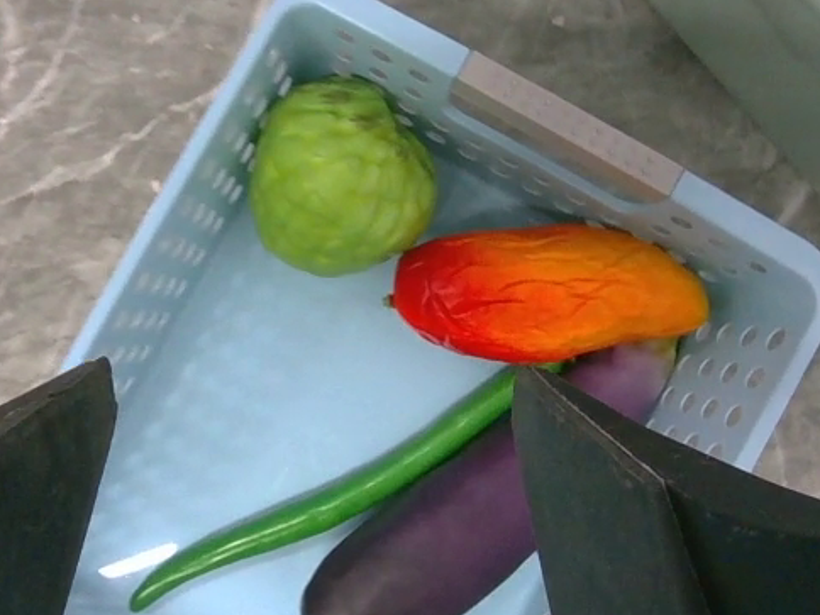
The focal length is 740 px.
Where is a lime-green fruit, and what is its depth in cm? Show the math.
Pixel: (341, 180)
Opposite edges: (291, 90), (378, 263)
Span in pixels = √((378 − 291)² + (263 − 90)²) = 194 px
Actual span ≈ 6.9 cm
Distance from the camera = focal length × actual span ÷ span in pixels = 740 × 6.9 ÷ 194 = 26.3 cm
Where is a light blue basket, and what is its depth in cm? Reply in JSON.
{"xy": [277, 376], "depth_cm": 31.6}
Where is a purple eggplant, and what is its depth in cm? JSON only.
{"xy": [436, 549], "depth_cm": 27.3}
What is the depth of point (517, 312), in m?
0.264
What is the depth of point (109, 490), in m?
0.315
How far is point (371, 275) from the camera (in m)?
0.317
